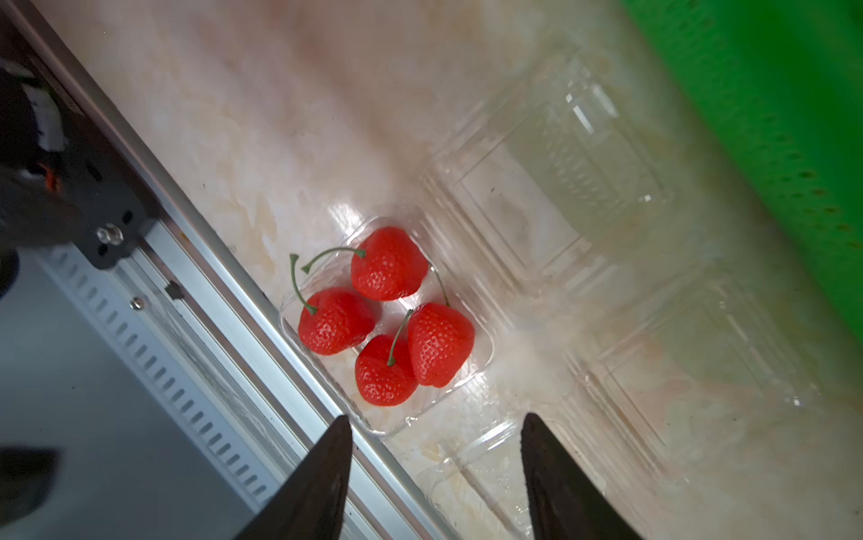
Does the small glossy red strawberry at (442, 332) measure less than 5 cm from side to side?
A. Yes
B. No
A
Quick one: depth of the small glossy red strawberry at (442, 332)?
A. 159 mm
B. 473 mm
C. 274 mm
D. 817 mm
A
